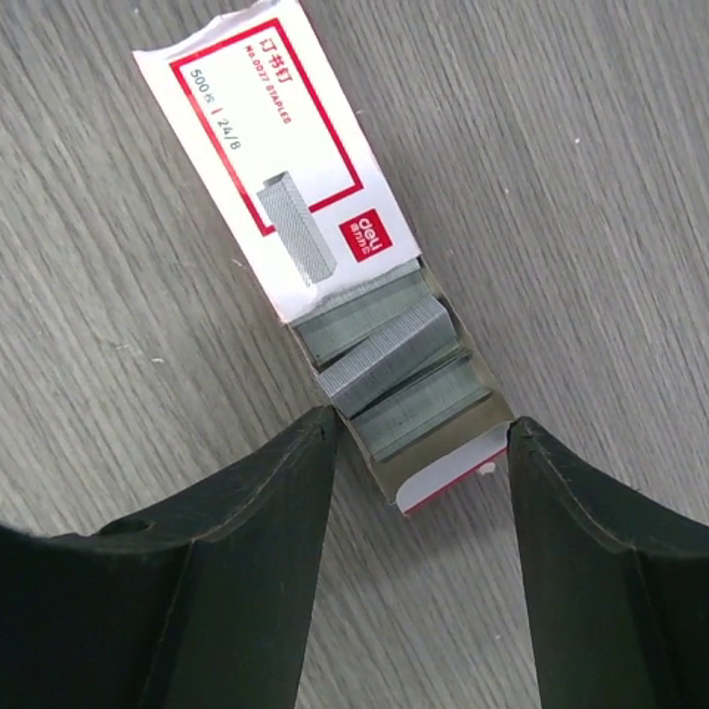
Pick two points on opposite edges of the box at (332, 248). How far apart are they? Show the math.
True size ≈ 3.7 cm
Edges: (262, 287), (401, 211)
Size in the image = sqrt((401 - 262)^2 + (287 - 211)^2) = 158 px
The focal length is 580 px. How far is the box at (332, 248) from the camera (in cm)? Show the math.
Depth = focal length * true size / size in the image = 580 * 3.7 / 158 = 13.6 cm
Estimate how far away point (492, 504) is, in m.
0.17
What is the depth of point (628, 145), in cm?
16.6
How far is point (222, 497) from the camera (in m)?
0.09
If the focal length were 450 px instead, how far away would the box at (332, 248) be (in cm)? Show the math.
Depth = focal length * true size / size in the image = 450 * 3.7 / 158 = 10.5 cm
